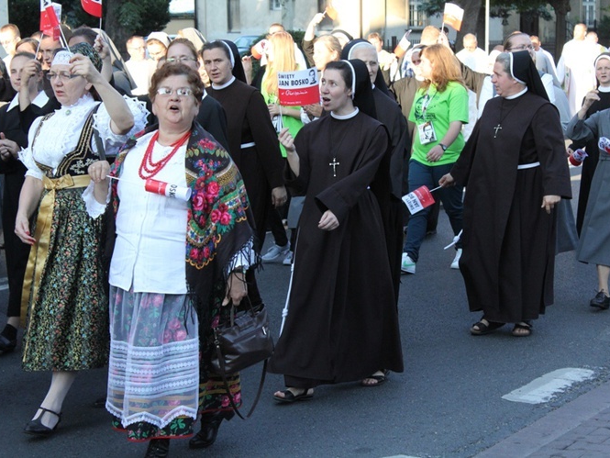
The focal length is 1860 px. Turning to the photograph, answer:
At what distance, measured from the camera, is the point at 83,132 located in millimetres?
9656

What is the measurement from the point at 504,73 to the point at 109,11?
4221cm

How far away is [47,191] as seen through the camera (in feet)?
32.4

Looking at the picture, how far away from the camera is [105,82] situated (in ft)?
30.0

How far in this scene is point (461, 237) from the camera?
1366 cm

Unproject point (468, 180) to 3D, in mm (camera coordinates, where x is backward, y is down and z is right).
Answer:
(-13458, -352, 1181)

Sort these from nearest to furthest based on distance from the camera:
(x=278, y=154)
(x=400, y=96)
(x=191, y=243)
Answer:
(x=191, y=243)
(x=278, y=154)
(x=400, y=96)

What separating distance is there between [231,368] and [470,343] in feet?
15.1

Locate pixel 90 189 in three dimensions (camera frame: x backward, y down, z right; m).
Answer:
(-9.31, -0.20, -1.07)

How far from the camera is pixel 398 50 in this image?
25750 millimetres

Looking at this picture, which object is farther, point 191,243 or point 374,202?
point 374,202

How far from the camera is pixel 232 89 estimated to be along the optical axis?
45.4 ft

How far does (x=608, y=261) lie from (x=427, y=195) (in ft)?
5.31

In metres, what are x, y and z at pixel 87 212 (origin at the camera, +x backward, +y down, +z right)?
(-9.54, -0.08, -1.12)

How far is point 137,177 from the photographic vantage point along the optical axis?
8.62m

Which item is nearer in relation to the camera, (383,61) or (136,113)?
(136,113)

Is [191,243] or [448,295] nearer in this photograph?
[191,243]

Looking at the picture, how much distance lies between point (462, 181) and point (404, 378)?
2.43 m

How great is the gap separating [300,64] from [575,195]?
7.30 meters

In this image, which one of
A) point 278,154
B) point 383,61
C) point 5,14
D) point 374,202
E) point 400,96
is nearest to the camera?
point 374,202

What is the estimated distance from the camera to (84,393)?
11020 mm

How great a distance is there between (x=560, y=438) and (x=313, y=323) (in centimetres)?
180

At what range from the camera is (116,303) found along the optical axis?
8.74 m
